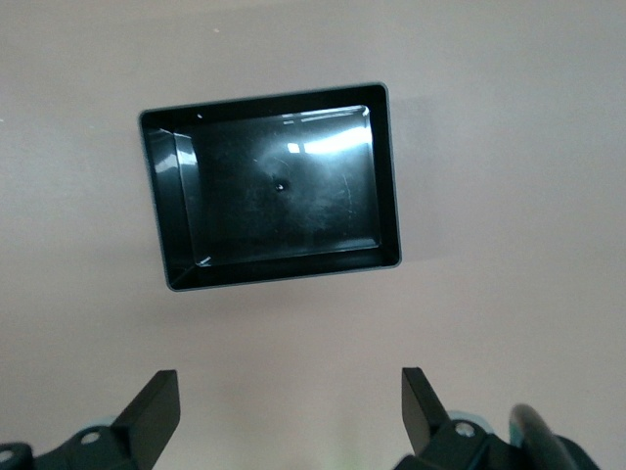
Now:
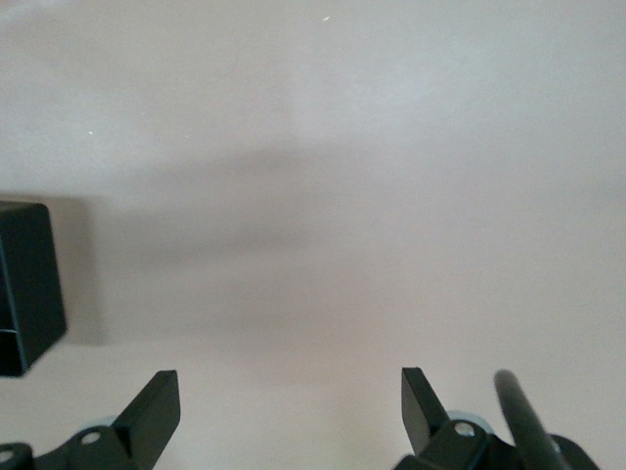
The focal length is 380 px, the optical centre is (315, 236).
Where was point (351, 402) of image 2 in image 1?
[242, 392]
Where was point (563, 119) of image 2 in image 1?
[419, 123]
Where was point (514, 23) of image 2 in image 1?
[371, 41]
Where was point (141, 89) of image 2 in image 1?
[50, 82]
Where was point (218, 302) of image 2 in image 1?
[114, 285]
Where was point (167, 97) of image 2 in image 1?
[74, 90]
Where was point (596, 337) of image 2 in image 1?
[467, 324]
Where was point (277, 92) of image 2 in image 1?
[172, 90]
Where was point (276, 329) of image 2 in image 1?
[169, 314]
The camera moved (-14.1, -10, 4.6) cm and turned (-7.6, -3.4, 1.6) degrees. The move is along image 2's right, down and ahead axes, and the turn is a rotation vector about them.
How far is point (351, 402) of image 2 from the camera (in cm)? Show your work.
In image 1: (242, 392)
Lens distortion: small
Without the rotation = (242, 392) rotated by (7.6, 3.4, -1.6) degrees = (271, 336)
Disparity in x = 271 - 351 = -80 px
Pixels from centre = 271 - 315 = -44 px
Depth = (focal length * move right - pixels from centre * move ahead) / disparity = (380 * (-14.1) - (-44) * 4.6) / (-80) = (-5358 - (-202.4)) / (-80) = -5155.6 / (-80) = 64.4 cm
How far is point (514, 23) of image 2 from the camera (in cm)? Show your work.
In image 1: (371, 41)
Lens distortion: small
Without the rotation = (371, 41) rotated by (7.6, 3.4, -1.6) degrees = (393, -32)
Disparity in x = 393 - 514 = -121 px
Pixels from centre = 393 - 315 = 78 px
Depth = (focal length * move right - pixels from centre * move ahead) / disparity = (380 * (-14.1) - 78 * 4.6) / (-121) = (-5358 - 358.8) / (-121) = -5716.8 / (-121) = 47.2 cm
